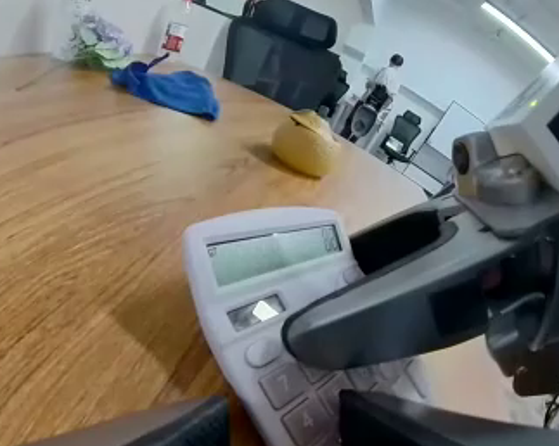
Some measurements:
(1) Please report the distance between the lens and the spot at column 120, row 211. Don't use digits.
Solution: Sixteen centimetres.
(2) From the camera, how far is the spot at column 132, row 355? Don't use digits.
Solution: Ten centimetres.
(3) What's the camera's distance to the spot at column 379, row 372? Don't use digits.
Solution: Twelve centimetres.
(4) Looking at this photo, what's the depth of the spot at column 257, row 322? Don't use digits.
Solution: Eleven centimetres.
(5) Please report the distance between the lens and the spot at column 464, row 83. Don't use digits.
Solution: Three hundred fifty-four centimetres.
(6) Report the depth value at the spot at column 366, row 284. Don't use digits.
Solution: Ten centimetres.
